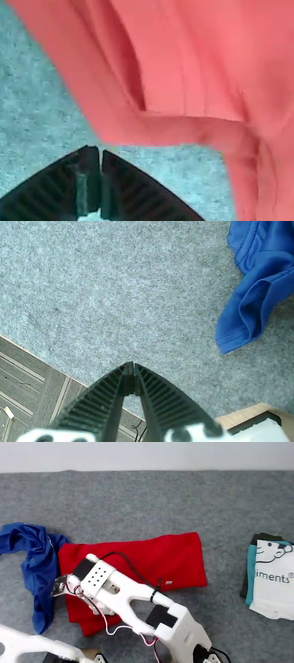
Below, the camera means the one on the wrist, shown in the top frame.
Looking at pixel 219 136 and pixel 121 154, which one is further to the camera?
pixel 121 154

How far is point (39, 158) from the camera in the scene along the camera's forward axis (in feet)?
0.595

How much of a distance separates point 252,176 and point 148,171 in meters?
0.041

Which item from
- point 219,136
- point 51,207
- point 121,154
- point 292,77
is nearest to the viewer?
point 51,207

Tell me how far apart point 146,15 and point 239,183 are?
0.090m

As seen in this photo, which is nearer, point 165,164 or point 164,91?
point 164,91

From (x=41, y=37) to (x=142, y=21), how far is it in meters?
0.037

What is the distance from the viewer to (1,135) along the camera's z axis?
0.571 ft

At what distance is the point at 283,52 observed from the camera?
0.123 metres

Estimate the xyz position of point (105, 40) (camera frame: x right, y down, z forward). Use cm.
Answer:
(-1.2, -2.0, 12.0)

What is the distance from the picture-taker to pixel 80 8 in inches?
4.78

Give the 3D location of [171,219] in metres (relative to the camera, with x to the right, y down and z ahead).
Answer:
(0.006, 0.025, 0.101)

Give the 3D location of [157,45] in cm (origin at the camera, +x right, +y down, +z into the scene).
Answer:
(0.3, -1.7, 11.6)

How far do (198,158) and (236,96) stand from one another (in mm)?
50

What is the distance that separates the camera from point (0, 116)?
16.7 centimetres

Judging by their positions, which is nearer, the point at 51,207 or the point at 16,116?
the point at 51,207

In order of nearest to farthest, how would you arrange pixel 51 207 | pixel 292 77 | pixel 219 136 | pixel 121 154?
pixel 51 207 → pixel 292 77 → pixel 219 136 → pixel 121 154

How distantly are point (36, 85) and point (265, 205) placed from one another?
0.101 metres

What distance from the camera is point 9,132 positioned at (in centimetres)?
17.3

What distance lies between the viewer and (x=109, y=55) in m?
0.123

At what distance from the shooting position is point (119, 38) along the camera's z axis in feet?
0.391

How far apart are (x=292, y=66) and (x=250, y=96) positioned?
14mm

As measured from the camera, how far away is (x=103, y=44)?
0.122m
